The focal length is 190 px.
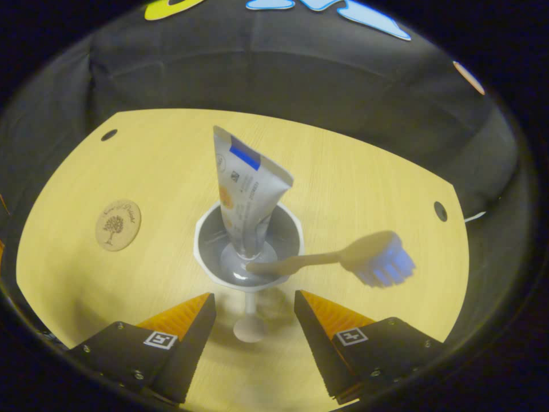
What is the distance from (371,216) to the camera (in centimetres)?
30.4

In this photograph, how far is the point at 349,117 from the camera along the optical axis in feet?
1.34

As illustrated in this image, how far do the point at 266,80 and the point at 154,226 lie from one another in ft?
1.52

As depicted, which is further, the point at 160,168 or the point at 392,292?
the point at 160,168

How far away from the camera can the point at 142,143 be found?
1.184ft

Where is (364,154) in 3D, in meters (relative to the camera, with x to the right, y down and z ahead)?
(0.224, -0.144, 0.401)

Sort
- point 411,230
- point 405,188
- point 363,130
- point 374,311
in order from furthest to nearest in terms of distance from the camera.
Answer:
1. point 363,130
2. point 405,188
3. point 411,230
4. point 374,311

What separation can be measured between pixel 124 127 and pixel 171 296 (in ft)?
2.02

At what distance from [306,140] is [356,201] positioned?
196mm

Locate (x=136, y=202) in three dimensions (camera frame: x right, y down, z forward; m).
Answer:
(-0.253, -0.010, 0.271)

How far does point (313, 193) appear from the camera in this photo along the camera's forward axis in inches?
12.50

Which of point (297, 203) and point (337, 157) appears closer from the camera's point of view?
point (297, 203)

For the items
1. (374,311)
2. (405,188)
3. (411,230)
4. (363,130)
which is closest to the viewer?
(374,311)

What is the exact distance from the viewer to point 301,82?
0.36 metres

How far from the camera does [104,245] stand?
0.21 m

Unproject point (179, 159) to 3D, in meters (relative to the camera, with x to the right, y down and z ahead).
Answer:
(-0.194, -0.112, 0.334)

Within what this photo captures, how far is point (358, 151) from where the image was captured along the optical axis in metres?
0.40

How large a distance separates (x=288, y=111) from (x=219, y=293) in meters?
0.51

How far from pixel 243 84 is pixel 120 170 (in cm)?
40.6

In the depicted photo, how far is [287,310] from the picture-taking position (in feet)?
0.69

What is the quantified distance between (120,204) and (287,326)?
0.37m

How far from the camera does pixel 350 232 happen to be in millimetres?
283
